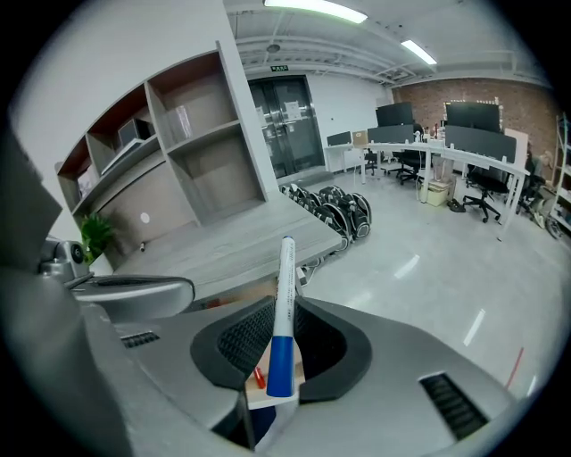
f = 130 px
What is the true 3D distance from pixel 391,206 to pixel 169,237? No need to be exact. Tell me briefly. The distance is about 2.16m.
Estimate the camera's range to pixel 295,115. No need to be exact. Tell me briefly. It's 2.55m away.
what is distance between pixel 248,149 and pixel 336,228
No need to be exact. Tell me briefly. Approximately 0.84m.
Work out how far pixel 336,228 is from the camera's viewpoint. No need to be exact. Tell me briefly. About 1.00m from the camera.
Looking at this photo, what's the depth of pixel 248,149? No need to be exact. Tell me briefly. I'd estimate 0.38m.
Estimate how far pixel 295,115 lies from pixel 313,319 in the physical scene. No need to be exact. Tell me briefly. The distance is about 3.62m.
Is pixel 252,196 located more distant from the camera compared to pixel 391,206? Answer yes or no. no
